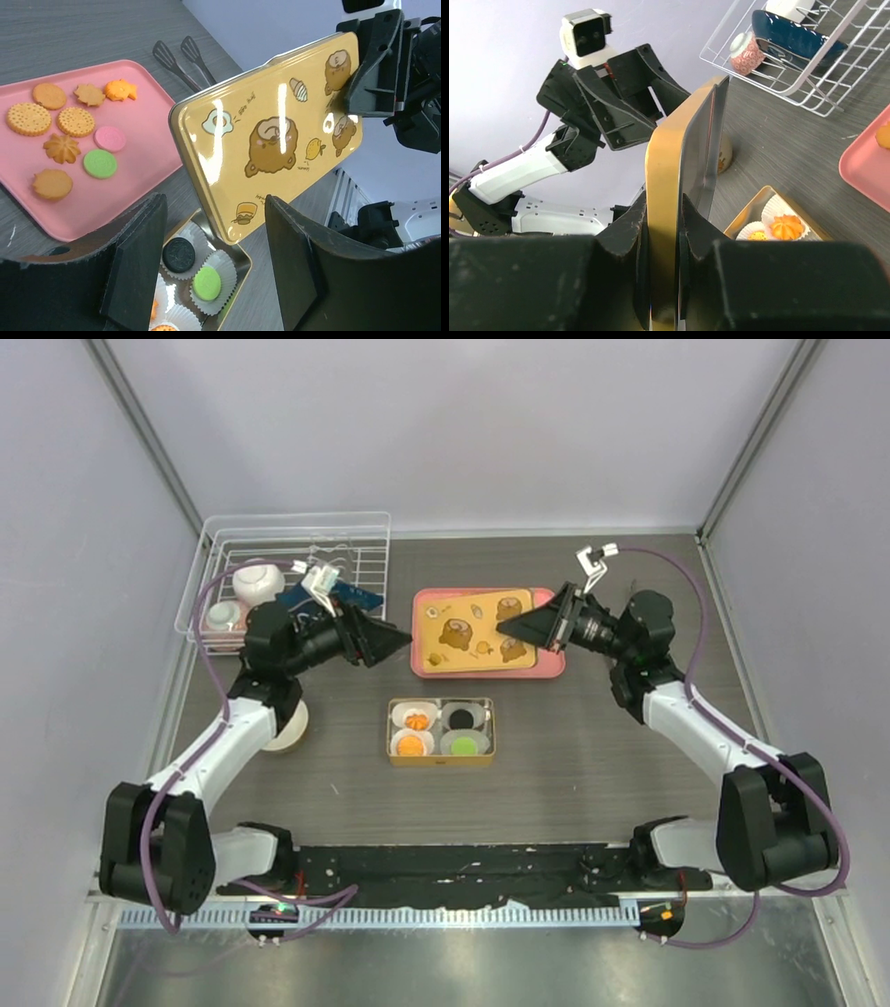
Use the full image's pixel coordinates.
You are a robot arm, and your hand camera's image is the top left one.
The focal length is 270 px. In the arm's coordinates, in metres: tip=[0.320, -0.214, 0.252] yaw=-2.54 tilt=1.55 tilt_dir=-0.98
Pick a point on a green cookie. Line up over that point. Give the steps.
Green cookie: at (205, 283)
Going straight down, the gripper lands at: (103, 290)
Error right in the picture: about 0.128 m
Error up in the picture: about 0.025 m
Picture right, in the arm's axes = (cos(yaw), sin(yaw)) = (cos(-2.54), sin(-2.54)) = (-0.824, -0.566)
Picture up, in the arm's axes = (-sin(yaw), cos(yaw)) = (0.566, -0.824)
Move = error right * picture right + error up * picture up = 0.128 * (-0.824, -0.566) + 0.025 * (0.566, -0.824) = (-0.091, -0.093) m
New position = tip + move = (0.320, -0.214) + (-0.091, -0.093) = (0.229, -0.307) m
Distance to move = sqrt((-0.091)^2 + (-0.093)^2) = 0.130 m
Lined up before the move (within 0.02 m)? 0.130 >= 0.02, so no
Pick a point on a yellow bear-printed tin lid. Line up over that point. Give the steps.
Yellow bear-printed tin lid: at (276, 138)
Going straight down, the gripper lands at: (103, 290)
Error right in the picture: about 0.049 m
Error up in the picture: about 0.067 m
Picture right, in the arm's axes = (cos(yaw), sin(yaw)) = (cos(-2.54), sin(-2.54)) = (-0.824, -0.566)
Picture up, in the arm's axes = (-sin(yaw), cos(yaw)) = (0.566, -0.824)
Move = error right * picture right + error up * picture up = 0.049 * (-0.824, -0.566) + 0.067 * (0.566, -0.824) = (-0.002, -0.083) m
New position = tip + move = (0.320, -0.214) + (-0.002, -0.083) = (0.318, -0.297) m
Distance to move = sqrt((-0.002)^2 + (-0.083)^2) = 0.083 m
Lined up before the move (within 0.02 m)? 0.083 >= 0.02, so no
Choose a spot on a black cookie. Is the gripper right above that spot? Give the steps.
Black cookie: at (179, 254)
Going straight down, the gripper lands at: (103, 290)
Error right in the picture: about 0.083 m
Error up in the picture: about 0.056 m
Picture right, in the arm's axes = (cos(yaw), sin(yaw)) = (cos(-2.54), sin(-2.54)) = (-0.824, -0.566)
Picture up, in the arm's axes = (-sin(yaw), cos(yaw)) = (0.566, -0.824)
Move = error right * picture right + error up * picture up = 0.083 * (-0.824, -0.566) + 0.056 * (0.566, -0.824) = (-0.037, -0.093) m
New position = tip + move = (0.320, -0.214) + (-0.037, -0.093) = (0.283, -0.307) m
Distance to move = sqrt((-0.037)^2 + (-0.093)^2) = 0.100 m
Lined up (within 0.02 m)? 0.100 >= 0.02, so no
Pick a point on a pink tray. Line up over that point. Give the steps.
Pink tray: at (138, 186)
Going straight down, the gripper lands at: (103, 290)
Error right in the picture: about 0.012 m
Error up in the picture: about 0.143 m
Picture right, in the arm's axes = (cos(yaw), sin(yaw)) = (cos(-2.54), sin(-2.54)) = (-0.824, -0.566)
Picture up, in the arm's axes = (-sin(yaw), cos(yaw)) = (0.566, -0.824)
Move = error right * picture right + error up * picture up = 0.012 * (-0.824, -0.566) + 0.143 * (0.566, -0.824) = (0.071, -0.125) m
New position = tip + move = (0.320, -0.214) + (0.071, -0.125) = (0.391, -0.339) m
Distance to move = sqrt(0.071^2 + (-0.125)^2) = 0.144 m
Lined up before the move (within 0.02 m)? 0.144 >= 0.02, so no
